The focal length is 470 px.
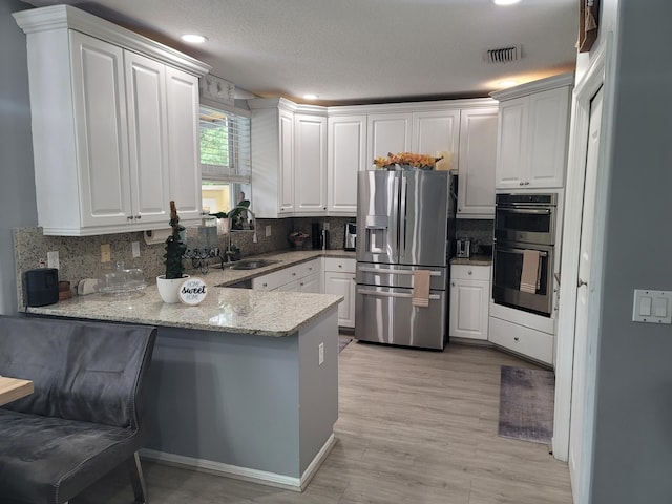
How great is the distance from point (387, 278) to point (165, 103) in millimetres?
2591

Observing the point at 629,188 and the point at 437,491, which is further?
the point at 437,491

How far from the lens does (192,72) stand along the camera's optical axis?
337cm

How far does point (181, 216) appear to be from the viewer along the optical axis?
10.9ft

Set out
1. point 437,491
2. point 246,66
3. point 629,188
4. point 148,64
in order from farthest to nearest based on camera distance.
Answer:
point 246,66
point 148,64
point 437,491
point 629,188

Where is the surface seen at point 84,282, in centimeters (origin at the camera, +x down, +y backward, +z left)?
(19, -289, 156)

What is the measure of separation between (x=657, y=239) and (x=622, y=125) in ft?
1.29

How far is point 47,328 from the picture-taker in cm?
227

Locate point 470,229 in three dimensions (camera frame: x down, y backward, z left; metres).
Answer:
(-0.25, -5.22, -1.51)

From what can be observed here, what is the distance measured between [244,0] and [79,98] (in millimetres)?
1037

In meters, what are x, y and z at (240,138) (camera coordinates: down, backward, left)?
(-1.18, -4.85, 0.99)

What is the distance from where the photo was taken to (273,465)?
245 cm

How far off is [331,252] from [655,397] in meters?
3.98

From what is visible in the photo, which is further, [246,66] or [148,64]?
[246,66]

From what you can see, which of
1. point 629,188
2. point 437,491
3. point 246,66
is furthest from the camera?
point 246,66

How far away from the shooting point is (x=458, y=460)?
8.84ft

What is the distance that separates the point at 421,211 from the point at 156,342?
274 cm

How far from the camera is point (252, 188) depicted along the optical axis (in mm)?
4969

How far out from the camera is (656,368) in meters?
1.56

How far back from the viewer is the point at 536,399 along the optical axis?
11.6 ft

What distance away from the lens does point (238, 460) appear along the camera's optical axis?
8.21 feet

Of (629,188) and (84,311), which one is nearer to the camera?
(629,188)

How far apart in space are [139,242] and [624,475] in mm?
3068
